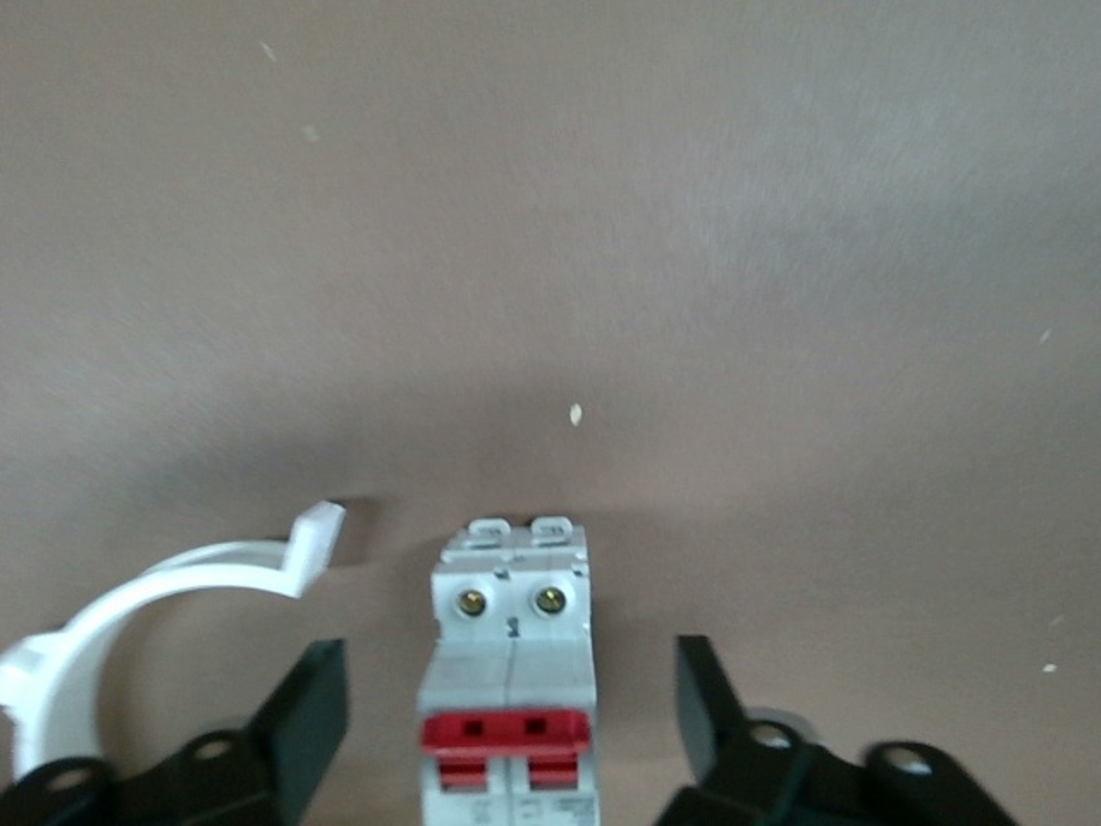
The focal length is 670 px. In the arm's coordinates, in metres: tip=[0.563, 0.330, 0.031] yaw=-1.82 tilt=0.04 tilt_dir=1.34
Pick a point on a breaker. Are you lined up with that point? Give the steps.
Breaker: pixel (506, 701)
Where the gripper would land: (510, 658)
Gap right in the picture ≈ 0.002 m
Gap up in the picture ≈ 0.005 m (as if seen from straight overhead; perspective puts the point's pixel below the landing spot)
Picture right, in the arm's axes = (cos(yaw), sin(yaw)) = (cos(-1.82), sin(-1.82)) = (-0.247, -0.969)
Picture up, in the arm's axes = (-sin(yaw), cos(yaw)) = (0.969, -0.247)
Move = gap right * picture right + gap up * picture up = 0.002 * (-0.247, -0.969) + 0.005 * (0.969, -0.247) = (0.004, -0.003) m
Goal = tip + move = (0.563, 0.330) + (0.004, -0.003) = (0.567, 0.327) m
Distance to move = sqrt(0.004^2 + (-0.003)^2) = 0.005 m
Lined up (within 0.02 m)? 0.005 < 0.02, so yes
